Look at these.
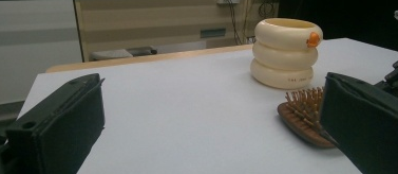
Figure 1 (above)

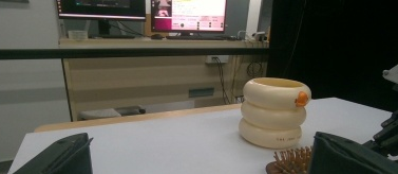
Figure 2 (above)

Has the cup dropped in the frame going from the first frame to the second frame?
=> Yes
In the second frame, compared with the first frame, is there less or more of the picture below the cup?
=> Less
